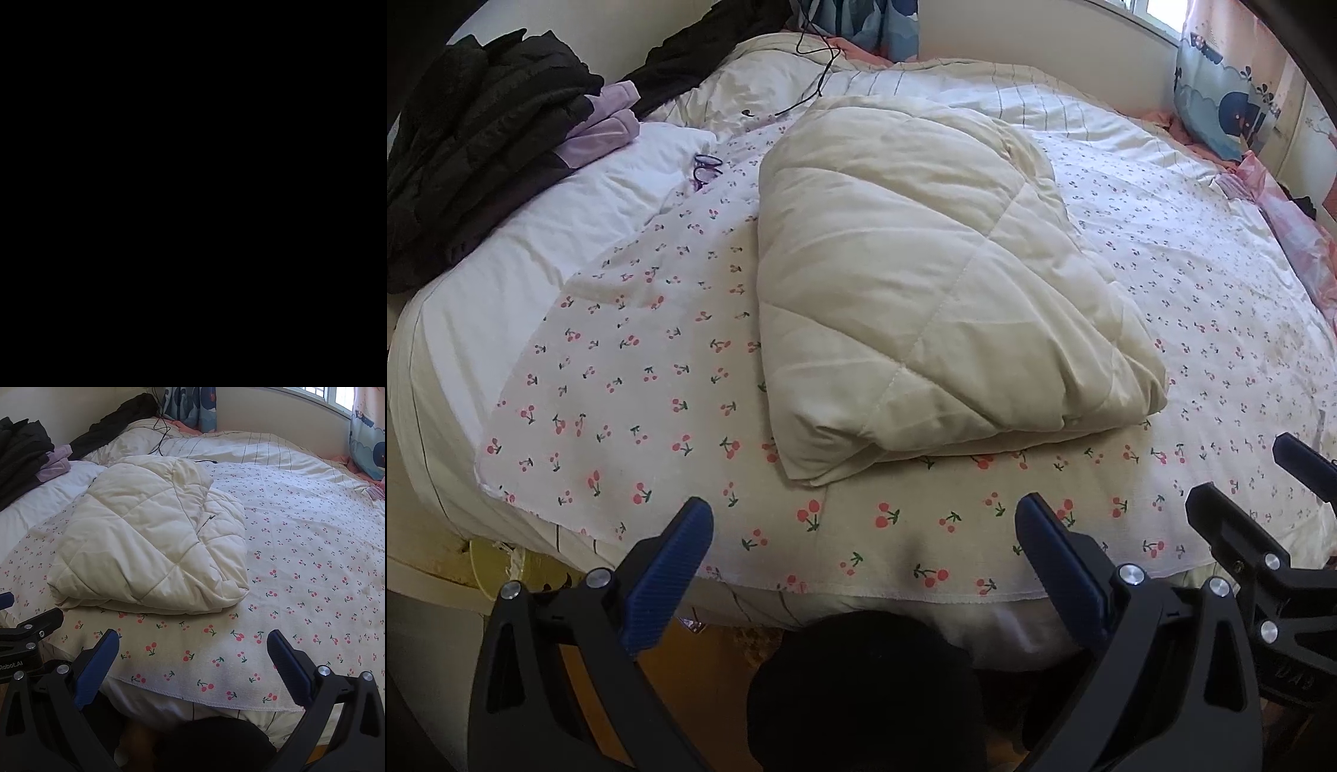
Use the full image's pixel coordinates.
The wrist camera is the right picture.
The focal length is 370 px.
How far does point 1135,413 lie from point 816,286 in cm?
19.3

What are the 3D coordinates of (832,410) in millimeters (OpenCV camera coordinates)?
(-13, 5, 149)

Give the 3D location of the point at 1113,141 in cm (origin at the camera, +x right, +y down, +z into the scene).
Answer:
(58.6, -60.7, 54.5)

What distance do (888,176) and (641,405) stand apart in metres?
0.219

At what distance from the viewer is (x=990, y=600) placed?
17.4 cm

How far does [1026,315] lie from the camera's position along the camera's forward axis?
0.499ft

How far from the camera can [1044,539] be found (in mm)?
89

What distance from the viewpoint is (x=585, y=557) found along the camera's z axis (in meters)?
0.190

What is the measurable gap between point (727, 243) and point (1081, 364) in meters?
0.333

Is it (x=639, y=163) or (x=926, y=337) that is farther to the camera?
(x=639, y=163)

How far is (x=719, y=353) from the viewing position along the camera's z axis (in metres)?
0.250

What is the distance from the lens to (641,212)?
354 millimetres

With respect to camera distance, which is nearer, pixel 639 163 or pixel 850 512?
pixel 850 512

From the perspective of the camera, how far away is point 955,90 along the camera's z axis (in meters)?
0.595

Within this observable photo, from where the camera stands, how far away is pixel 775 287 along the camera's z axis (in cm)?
18.5

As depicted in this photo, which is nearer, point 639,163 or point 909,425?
point 909,425
